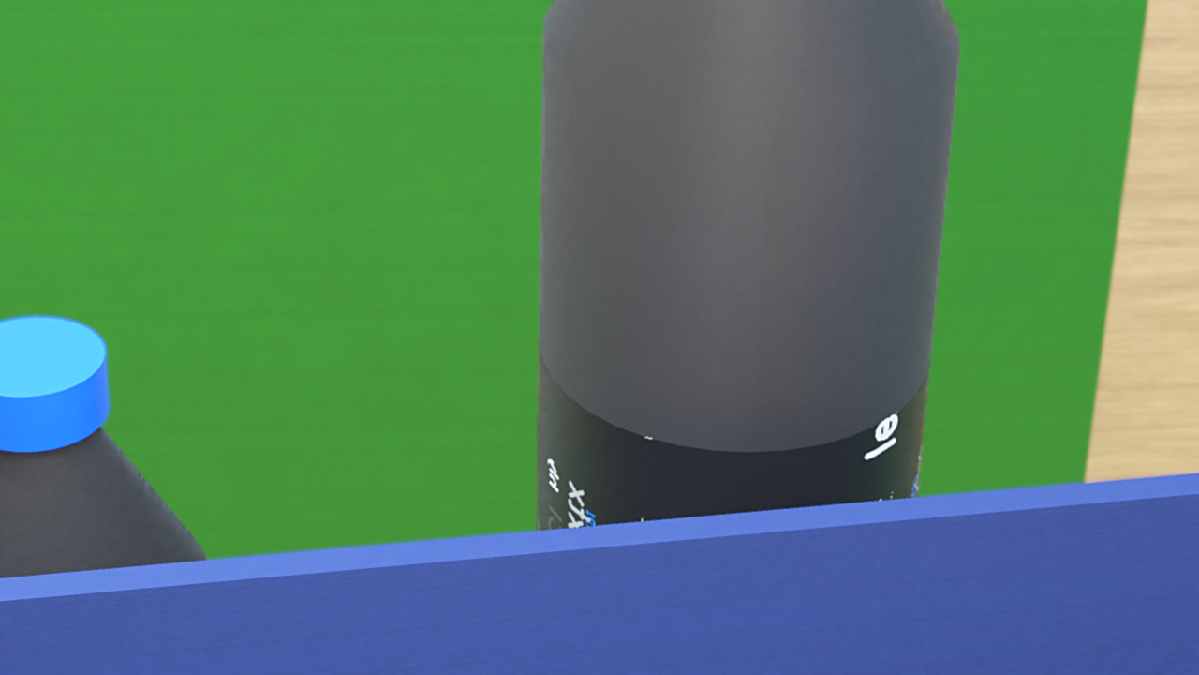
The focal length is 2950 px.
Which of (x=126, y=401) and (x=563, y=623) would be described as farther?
(x=126, y=401)

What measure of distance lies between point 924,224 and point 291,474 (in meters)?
1.311

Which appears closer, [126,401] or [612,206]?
[612,206]

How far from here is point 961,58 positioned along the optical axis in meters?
1.776

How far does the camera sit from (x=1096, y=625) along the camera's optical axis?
60.4 centimetres

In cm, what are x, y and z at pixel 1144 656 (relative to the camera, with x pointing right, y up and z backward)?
(11.3, -6.6, -61.1)

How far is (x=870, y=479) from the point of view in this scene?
2.112 ft

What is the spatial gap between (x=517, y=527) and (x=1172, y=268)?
84.2 cm

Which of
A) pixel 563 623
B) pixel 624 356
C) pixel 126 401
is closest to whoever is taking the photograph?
pixel 563 623

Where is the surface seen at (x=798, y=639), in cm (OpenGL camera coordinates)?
(4.0, -6.1, -59.2)

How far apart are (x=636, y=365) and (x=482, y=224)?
47.02 inches

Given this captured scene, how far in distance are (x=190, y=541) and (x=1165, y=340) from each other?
190.2 centimetres

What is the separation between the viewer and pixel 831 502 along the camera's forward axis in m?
0.640

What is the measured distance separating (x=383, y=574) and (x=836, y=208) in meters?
0.120

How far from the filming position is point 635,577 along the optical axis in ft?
1.890

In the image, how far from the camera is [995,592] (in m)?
0.595

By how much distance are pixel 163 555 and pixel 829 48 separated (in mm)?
172

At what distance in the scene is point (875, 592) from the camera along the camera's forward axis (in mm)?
589

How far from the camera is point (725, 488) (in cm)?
63.2

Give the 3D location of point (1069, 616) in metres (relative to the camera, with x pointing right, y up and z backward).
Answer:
(0.096, -0.057, -0.602)

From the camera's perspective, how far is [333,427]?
1882 millimetres

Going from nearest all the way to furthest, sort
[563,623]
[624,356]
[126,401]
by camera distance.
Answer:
[563,623] → [624,356] → [126,401]
